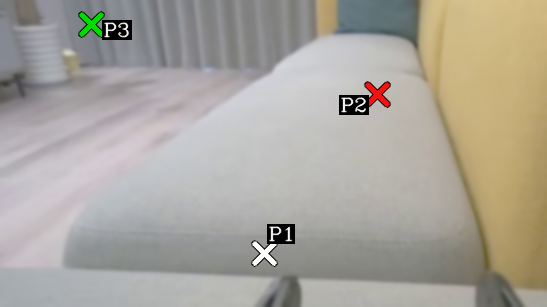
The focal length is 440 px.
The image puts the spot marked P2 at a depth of one hundred ten centimetres.
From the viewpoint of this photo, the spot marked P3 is four hundred nine centimetres away.
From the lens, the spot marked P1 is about fifty-four centimetres away.
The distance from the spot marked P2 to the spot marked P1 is sixty-eight centimetres.
